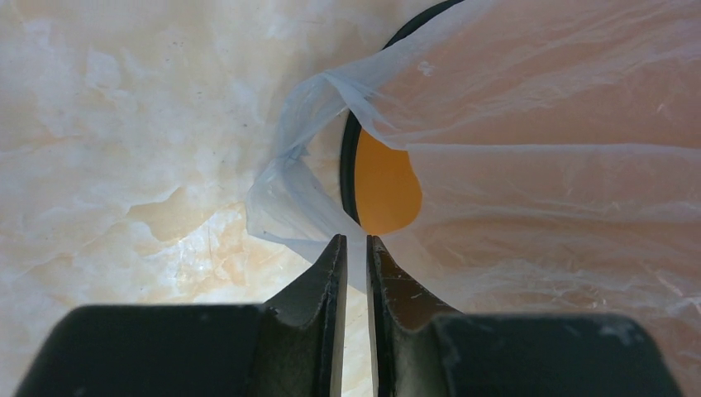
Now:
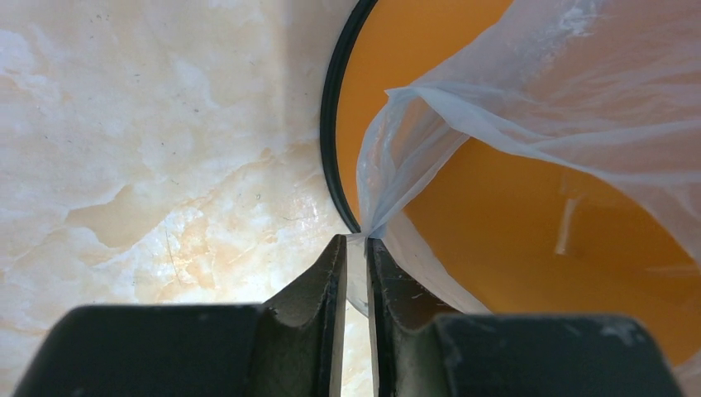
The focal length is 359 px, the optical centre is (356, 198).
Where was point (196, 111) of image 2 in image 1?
[245, 125]
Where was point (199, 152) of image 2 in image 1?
[244, 162]
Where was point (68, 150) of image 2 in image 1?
[136, 154]
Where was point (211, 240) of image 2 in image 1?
[246, 241]
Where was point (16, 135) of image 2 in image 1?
[98, 138]
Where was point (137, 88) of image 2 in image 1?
[198, 104]
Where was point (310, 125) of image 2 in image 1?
[340, 143]
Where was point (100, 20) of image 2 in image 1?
[176, 46]
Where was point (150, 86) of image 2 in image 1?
[209, 102]
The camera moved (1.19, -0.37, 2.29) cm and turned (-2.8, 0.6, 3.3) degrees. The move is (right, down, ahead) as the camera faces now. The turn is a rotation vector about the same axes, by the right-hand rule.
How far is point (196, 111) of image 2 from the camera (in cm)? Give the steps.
In image 1: (245, 125)
Lens distortion: small
Corrected for the turn = (245, 125) rotated by (2.8, -0.6, -3.3) degrees = (235, 113)
Disparity in x = 235 - 196 = 39 px
Pixels from centre = 235 - 356 = -121 px
Depth = (focal length * move right - pixels from centre * move ahead) / disparity = (359 * 1.19 - (-121) * 2.29) / 39 = (427.21 - (-277.09)) / 39 = 704.3 / 39 = 18.1 cm
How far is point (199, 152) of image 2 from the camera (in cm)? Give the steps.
In image 1: (244, 162)
Lens distortion: small
Corrected for the turn = (244, 162) rotated by (2.8, -0.6, -3.3) degrees = (237, 151)
Disparity in x = 237 - 199 = 38 px
Pixels from centre = 237 - 356 = -119 px
Depth = (focal length * move right - pixels from centre * move ahead) / disparity = (359 * 1.19 - (-119) * 2.29) / 38 = (427.21 - (-272.51)) / 38 = 699.72 / 38 = 18.4 cm
